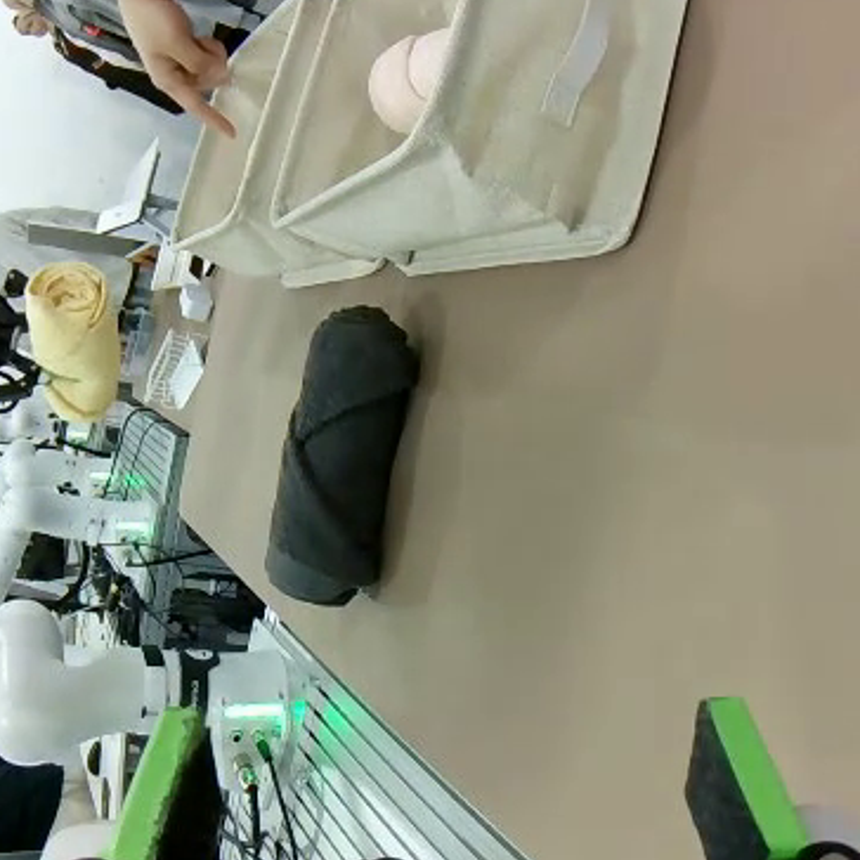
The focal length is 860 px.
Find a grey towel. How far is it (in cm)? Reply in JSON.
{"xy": [339, 457], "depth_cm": 57.9}
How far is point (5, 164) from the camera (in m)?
4.151
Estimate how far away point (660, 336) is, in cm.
40.5
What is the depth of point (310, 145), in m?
0.604
